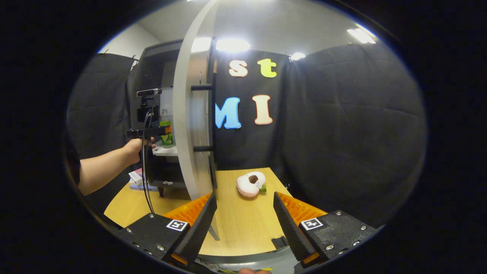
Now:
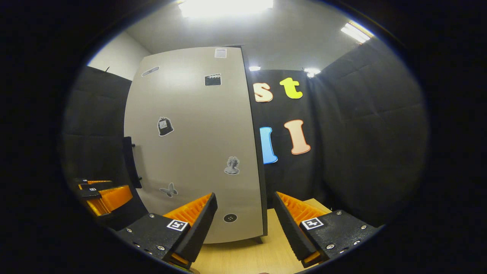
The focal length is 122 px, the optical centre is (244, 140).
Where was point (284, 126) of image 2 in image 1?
[251, 99]
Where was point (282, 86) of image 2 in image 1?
[259, 65]
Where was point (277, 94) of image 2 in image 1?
[252, 71]
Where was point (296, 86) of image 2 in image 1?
[272, 67]
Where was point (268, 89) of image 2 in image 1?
[244, 66]
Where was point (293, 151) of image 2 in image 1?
[256, 121]
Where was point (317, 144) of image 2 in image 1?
[279, 118]
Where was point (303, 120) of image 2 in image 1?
[271, 96]
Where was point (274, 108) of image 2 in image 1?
[247, 83]
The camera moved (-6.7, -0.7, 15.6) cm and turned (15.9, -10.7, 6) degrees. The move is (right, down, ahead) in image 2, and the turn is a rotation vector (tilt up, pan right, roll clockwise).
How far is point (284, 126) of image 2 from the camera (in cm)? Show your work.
In image 1: (251, 99)
Lens distortion: too large to triangulate
Depth by eye ≈ 82.6 cm
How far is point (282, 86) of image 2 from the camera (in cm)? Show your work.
In image 1: (259, 65)
Lens distortion: too large to triangulate
Depth by eye ≈ 89.0 cm
